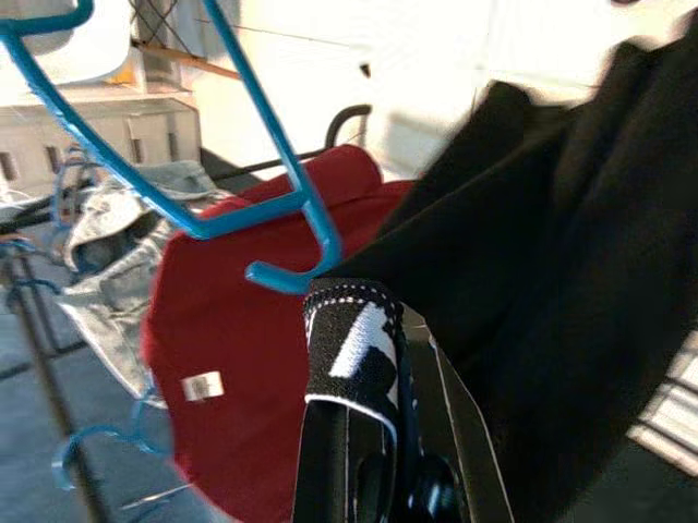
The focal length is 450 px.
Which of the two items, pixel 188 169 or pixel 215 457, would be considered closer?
pixel 215 457

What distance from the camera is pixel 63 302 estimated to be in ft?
1.845

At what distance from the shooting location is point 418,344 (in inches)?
3.20

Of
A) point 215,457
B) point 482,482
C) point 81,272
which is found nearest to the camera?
point 482,482

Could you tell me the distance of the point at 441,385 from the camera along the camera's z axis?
2.91 inches

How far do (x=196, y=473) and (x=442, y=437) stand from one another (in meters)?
0.435

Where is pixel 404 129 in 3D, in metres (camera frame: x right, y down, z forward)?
(0.118, -0.297, 1.013)

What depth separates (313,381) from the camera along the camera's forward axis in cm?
7.1

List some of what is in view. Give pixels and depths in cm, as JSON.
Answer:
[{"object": "printed waistband", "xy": [351, 339], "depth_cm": 7.5}]

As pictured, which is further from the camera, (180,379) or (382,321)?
(180,379)

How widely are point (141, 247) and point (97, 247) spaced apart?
0.085 m

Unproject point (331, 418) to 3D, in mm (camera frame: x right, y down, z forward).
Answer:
(-3, 24, 66)

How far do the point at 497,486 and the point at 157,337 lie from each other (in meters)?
0.442

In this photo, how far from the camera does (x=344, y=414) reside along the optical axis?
0.067 m

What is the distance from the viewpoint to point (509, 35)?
795 mm

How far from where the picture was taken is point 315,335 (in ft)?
0.264

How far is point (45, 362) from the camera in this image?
48.4cm

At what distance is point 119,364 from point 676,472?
93.9cm
